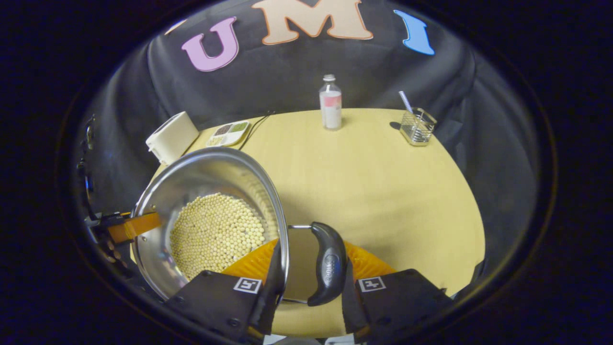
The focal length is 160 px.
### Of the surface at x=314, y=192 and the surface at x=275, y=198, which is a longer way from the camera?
the surface at x=314, y=192

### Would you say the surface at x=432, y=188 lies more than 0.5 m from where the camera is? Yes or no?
no

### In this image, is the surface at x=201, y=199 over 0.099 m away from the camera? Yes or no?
yes

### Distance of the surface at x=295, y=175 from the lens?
0.351 m

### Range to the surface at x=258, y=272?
0.073 m

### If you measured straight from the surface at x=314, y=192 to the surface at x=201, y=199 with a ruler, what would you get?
0.216 m

